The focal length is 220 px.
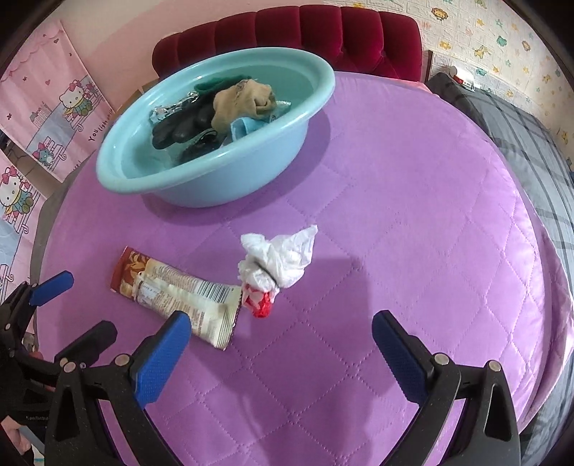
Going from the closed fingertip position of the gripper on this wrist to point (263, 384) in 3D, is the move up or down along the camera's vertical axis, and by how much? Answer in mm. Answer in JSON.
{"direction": "down", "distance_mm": 71}

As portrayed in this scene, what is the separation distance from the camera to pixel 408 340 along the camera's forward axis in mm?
78

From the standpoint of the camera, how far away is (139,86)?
2.797ft

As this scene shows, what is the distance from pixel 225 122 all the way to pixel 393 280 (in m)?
0.206

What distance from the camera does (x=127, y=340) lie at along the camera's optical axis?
7.00 inches

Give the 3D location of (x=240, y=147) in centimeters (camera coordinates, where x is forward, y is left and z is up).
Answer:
(11.9, 2.5, 6.0)

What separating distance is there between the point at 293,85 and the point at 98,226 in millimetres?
338

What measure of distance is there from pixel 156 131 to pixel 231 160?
0.144 m

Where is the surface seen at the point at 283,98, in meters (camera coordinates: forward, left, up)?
(0.244, -0.001, 0.200)

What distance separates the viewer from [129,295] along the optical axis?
0.609 feet

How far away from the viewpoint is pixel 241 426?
0.450ft

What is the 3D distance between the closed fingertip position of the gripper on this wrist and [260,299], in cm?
3.0

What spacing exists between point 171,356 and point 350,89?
398mm

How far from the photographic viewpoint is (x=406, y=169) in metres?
0.200

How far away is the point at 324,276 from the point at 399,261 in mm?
66

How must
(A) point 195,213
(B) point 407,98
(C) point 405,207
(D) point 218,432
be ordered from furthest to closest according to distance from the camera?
(B) point 407,98, (A) point 195,213, (C) point 405,207, (D) point 218,432

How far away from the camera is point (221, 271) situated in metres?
0.194

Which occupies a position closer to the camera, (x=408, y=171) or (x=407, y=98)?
(x=408, y=171)

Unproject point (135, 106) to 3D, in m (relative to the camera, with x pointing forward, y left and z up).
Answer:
(0.204, 0.203, 0.195)

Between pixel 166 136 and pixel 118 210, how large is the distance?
0.145 metres

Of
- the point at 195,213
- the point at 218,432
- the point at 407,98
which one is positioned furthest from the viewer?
the point at 407,98

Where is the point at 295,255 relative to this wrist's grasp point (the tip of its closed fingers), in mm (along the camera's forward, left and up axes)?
(20, -7, 32)

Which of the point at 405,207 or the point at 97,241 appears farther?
the point at 97,241

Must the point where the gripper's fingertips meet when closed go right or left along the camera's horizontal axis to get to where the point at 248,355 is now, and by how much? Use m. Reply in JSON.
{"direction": "left", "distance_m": 0.029}

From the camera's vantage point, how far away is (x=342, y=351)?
0.491 feet

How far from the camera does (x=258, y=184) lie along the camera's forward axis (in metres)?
0.198

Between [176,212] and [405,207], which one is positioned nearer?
[405,207]
